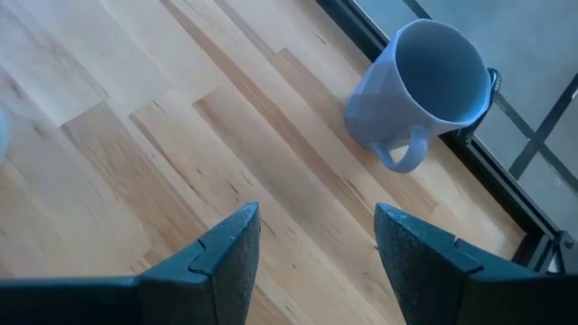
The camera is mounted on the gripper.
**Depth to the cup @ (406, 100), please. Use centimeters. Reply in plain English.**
The cup @ (406, 100) appears at a camera distance of 20.2 cm.

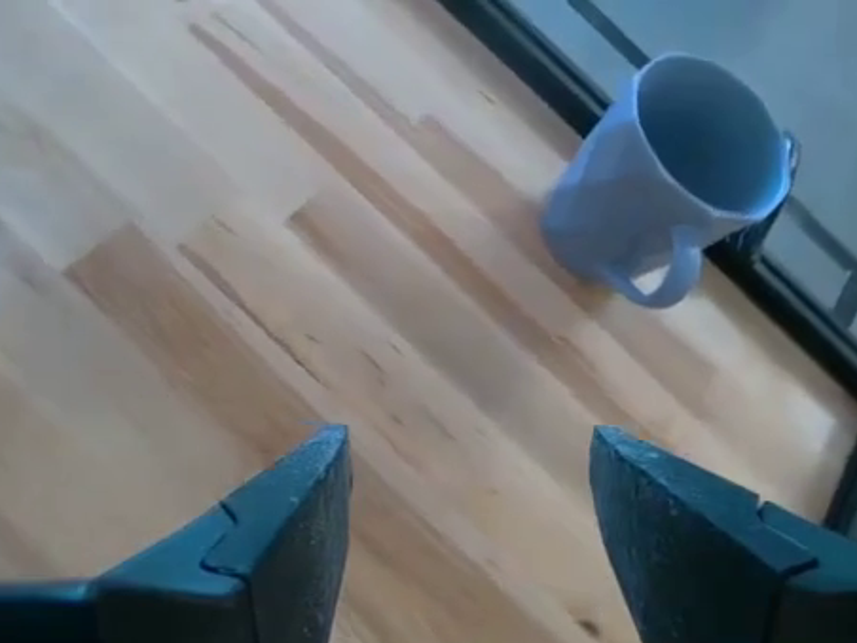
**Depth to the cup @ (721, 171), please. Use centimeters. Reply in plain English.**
The cup @ (721, 171) appears at a camera distance of 31.6 cm.

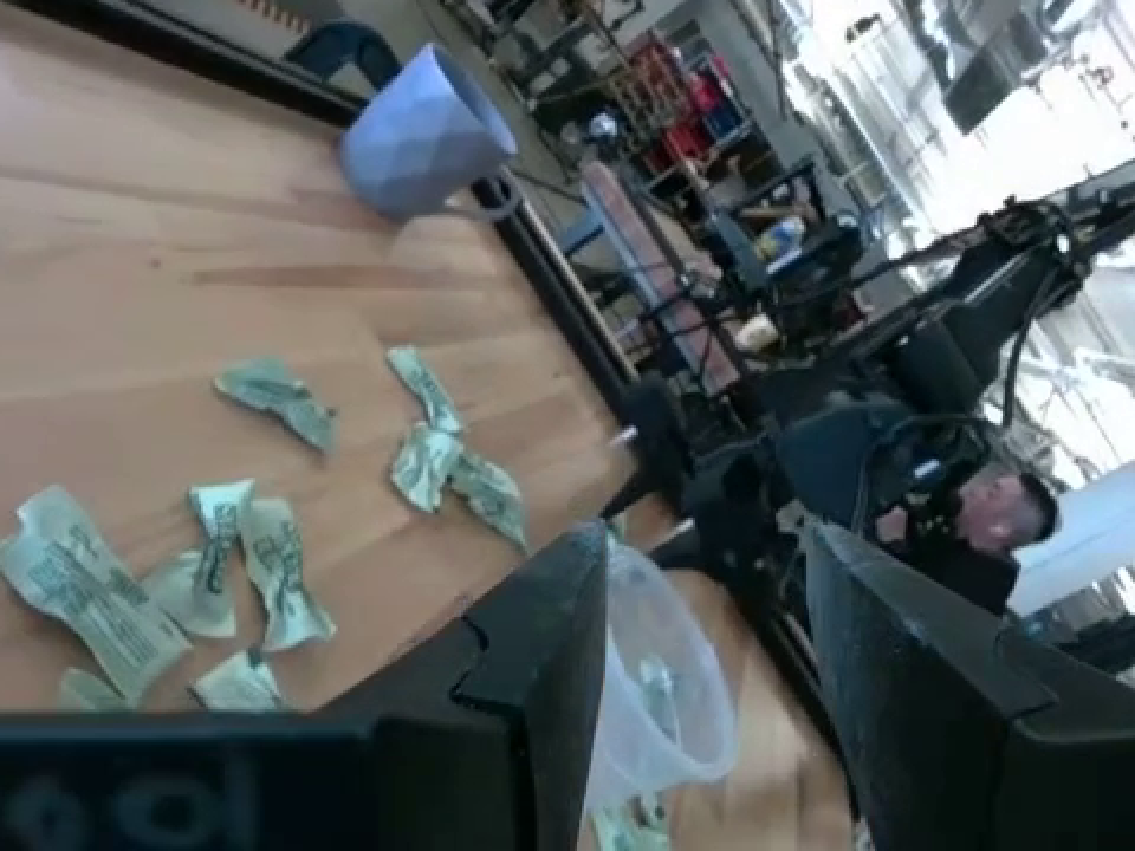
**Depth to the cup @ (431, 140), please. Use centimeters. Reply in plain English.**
The cup @ (431, 140) appears at a camera distance of 50.6 cm.

